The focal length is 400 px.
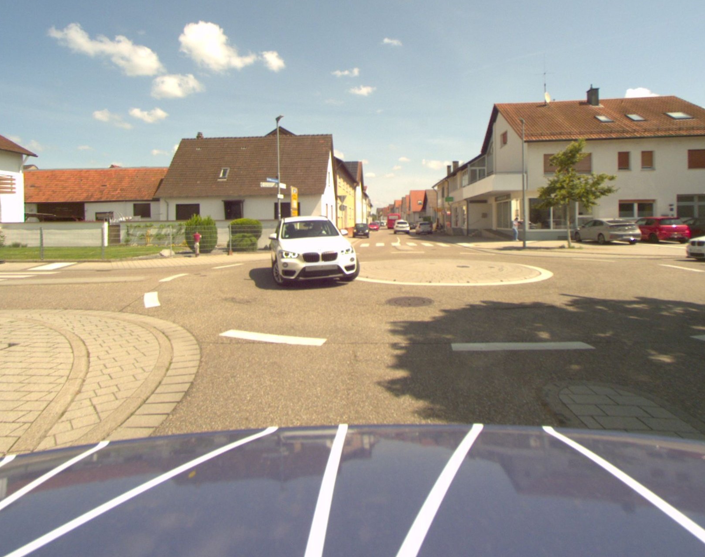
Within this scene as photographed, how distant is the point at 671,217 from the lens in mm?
25609

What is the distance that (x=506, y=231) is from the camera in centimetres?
3181

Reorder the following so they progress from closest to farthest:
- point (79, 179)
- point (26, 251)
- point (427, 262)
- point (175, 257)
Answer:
1. point (427, 262)
2. point (175, 257)
3. point (26, 251)
4. point (79, 179)

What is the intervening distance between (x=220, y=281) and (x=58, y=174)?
31.5 m

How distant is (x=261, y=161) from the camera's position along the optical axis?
28329mm

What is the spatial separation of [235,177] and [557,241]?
22.7 metres

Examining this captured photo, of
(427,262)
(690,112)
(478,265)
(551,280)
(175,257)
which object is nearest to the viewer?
(551,280)

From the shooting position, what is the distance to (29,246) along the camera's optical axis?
23647 mm

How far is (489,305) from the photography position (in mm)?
7730

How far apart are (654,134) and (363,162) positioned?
43.2m

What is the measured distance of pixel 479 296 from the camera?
8.48 m

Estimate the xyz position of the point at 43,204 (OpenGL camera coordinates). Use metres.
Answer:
(-24.77, 5.92, -30.89)

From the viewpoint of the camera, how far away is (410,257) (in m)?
17.9

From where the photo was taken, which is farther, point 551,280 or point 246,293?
point 551,280

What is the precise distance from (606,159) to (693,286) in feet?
63.1

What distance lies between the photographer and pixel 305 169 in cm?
2755

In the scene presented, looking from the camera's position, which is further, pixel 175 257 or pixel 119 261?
pixel 175 257

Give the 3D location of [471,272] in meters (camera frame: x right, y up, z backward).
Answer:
(3.44, 0.22, -11.70)

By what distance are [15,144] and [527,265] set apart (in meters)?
31.7

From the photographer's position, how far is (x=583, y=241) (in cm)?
2425

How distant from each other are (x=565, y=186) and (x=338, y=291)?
14.8 metres

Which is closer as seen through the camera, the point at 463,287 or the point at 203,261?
the point at 463,287

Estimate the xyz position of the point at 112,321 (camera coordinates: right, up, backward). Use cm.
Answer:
(-428, -75, -716)
